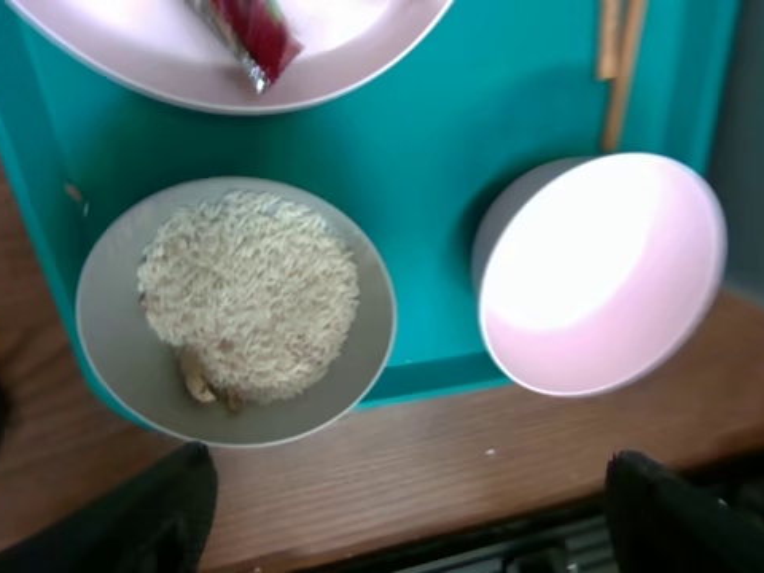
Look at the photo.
- From the camera's perspective on the wrist, up or down to point at the red snack wrapper at pixel (247, 24)?
- That's a move up.
- How far are the fingers' ends from the large teal plastic tray at pixel (484, 109)?
- Around 18.1 cm to the large teal plastic tray at pixel (484, 109).
- To get my fingers lined up with the pale grey bowl at pixel (131, 358), which way and how far do I move sideways?
- Close to 11.8 cm to the left.
- which way to nudge the arm for the pink bowl at pixel (600, 245), left or right
- From what I can see, right.
